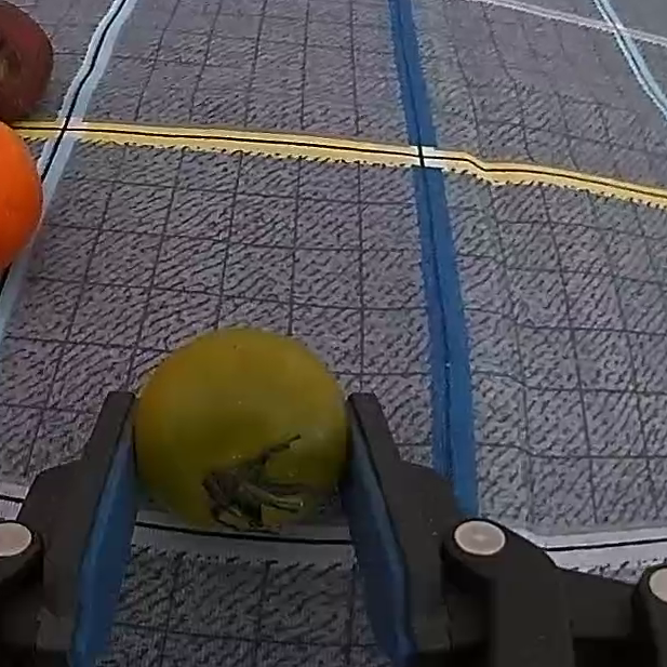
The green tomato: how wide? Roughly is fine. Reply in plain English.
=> The estimated width of the green tomato is 35 millimeters.
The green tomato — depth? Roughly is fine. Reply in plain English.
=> In this image, the depth of the green tomato is roughly 99 millimeters.
